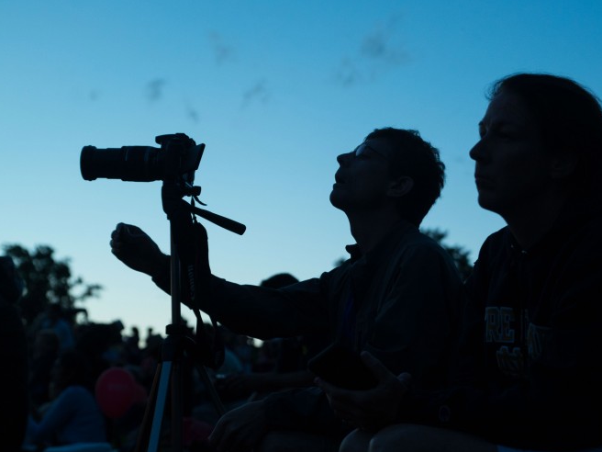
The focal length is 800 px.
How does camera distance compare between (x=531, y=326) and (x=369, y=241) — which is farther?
(x=369, y=241)

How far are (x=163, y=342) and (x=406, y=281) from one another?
89 centimetres

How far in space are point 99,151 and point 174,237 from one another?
450 millimetres

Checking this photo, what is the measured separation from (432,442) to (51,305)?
35.7ft

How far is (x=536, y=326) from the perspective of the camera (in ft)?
6.01

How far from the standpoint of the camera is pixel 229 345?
15517mm

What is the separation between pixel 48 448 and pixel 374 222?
484 centimetres

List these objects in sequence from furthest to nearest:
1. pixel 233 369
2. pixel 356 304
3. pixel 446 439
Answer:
1. pixel 233 369
2. pixel 356 304
3. pixel 446 439

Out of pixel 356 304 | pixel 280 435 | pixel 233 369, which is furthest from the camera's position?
pixel 233 369

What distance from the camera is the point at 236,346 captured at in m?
17.1

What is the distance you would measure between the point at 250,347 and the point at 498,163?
17.7 metres

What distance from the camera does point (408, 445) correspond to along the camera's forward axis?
5.16ft

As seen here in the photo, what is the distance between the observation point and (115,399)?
28.3 feet

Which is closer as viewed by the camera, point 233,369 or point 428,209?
point 428,209

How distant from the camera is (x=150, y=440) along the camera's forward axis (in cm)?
260

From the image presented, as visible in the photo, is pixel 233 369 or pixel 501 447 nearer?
pixel 501 447

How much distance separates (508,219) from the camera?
2.13 m

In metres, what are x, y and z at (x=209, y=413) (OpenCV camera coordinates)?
(-1.07, 2.22, 9.46)

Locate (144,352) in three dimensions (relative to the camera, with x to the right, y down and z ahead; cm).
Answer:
(-294, 238, 1521)

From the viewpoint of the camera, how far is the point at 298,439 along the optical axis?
2.46 m

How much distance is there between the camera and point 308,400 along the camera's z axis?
2460 millimetres

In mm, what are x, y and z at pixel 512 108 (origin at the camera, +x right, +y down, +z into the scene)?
(577, -320, 2148)

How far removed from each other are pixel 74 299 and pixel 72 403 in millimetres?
75711
